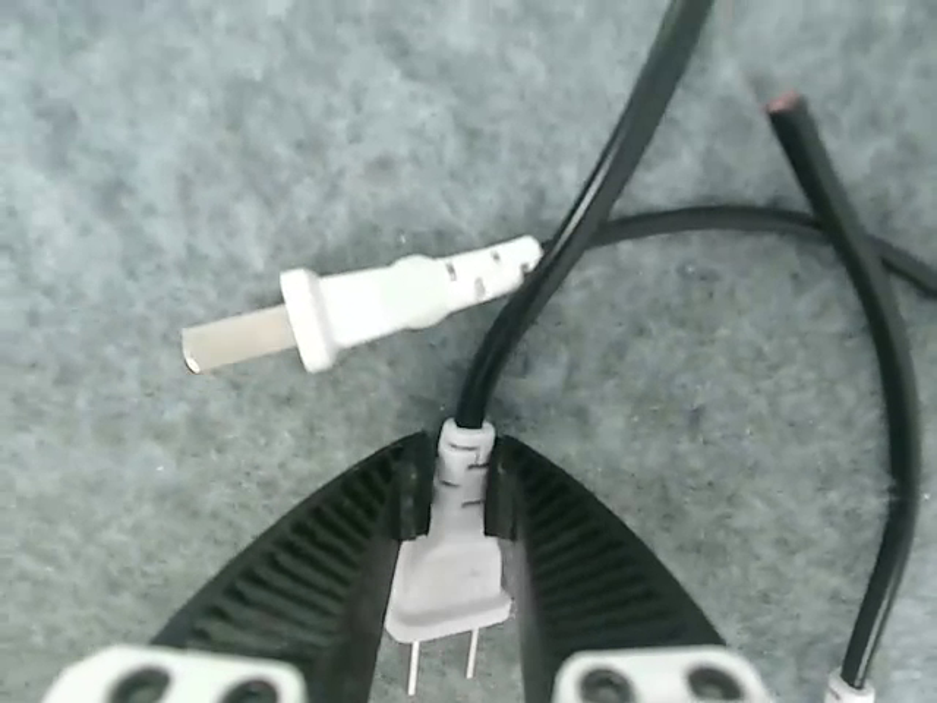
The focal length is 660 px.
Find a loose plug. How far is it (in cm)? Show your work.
Pixel: (388, 292)
Endpoints: (181, 338), (513, 290)
Size in the image = √((513 − 181)² + (338 − 290)²) = 335 px
Physical size ≈ 4.9 cm
Distance = focal length × physical size / size in the image = 660 × 4.9 / 335 = 9.7 cm
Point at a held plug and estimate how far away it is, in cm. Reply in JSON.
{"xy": [447, 564], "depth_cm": 12.1}
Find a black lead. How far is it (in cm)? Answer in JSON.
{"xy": [586, 192], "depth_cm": 10.4}
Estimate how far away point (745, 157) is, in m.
0.10
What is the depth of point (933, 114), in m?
0.10
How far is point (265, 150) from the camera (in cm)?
10.0
